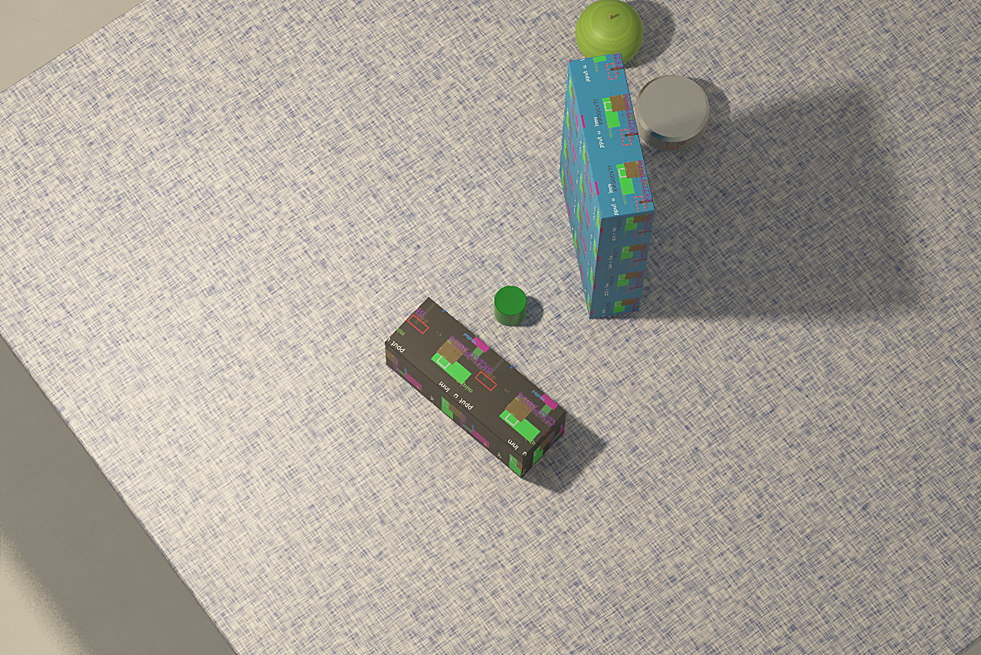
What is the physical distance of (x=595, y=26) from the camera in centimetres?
342.8

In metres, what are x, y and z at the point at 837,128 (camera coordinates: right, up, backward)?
(0.400, 0.229, -3.462)

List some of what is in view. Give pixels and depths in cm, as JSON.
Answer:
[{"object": "box", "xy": [475, 387], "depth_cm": 326.4}, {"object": "can", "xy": [671, 113], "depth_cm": 342.7}]

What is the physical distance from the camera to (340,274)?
11.113 ft

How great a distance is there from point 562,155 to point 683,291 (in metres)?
0.21

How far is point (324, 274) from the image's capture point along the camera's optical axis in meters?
3.39

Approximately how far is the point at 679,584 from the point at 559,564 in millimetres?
131

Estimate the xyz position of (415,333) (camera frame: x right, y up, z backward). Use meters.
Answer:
(-0.082, -0.006, -3.286)

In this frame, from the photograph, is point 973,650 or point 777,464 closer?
point 777,464

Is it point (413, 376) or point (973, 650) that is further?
point (973, 650)

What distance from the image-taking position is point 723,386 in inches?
131.67

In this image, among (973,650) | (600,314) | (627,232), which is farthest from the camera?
(973,650)

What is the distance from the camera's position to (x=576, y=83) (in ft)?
10.38

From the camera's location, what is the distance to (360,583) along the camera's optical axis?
3.26m

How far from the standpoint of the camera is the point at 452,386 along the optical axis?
128.52 inches

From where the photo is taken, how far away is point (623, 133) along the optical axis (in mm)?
3142

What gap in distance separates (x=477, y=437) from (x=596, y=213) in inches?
12.48

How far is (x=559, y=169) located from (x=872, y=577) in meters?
0.59
